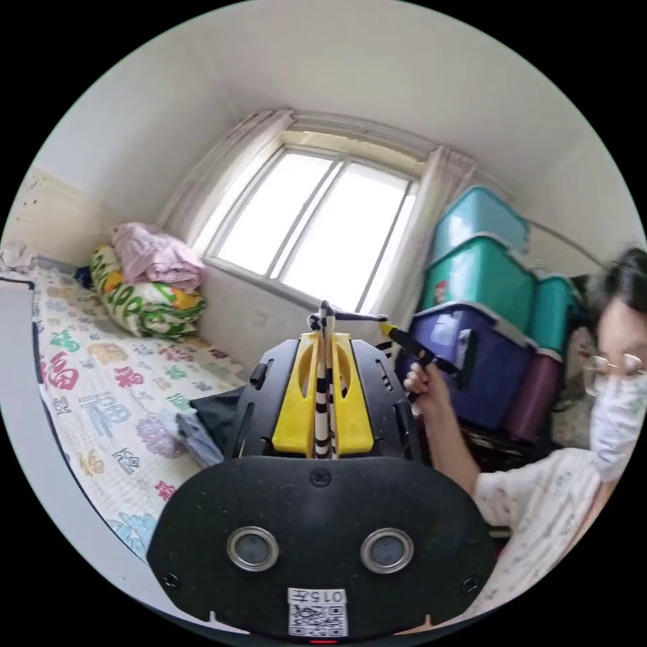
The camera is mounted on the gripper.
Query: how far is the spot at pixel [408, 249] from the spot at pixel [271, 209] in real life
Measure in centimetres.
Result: Close to 160.1 centimetres.
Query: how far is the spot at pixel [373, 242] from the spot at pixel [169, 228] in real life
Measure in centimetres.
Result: Close to 227.5 centimetres.
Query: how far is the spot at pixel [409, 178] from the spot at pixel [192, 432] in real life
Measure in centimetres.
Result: Close to 268.9 centimetres.
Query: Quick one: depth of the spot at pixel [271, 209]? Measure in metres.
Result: Its depth is about 1.860 metres.
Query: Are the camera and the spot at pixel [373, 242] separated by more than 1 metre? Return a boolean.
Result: True
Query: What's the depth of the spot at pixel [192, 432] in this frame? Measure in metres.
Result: Approximately 0.488 metres.
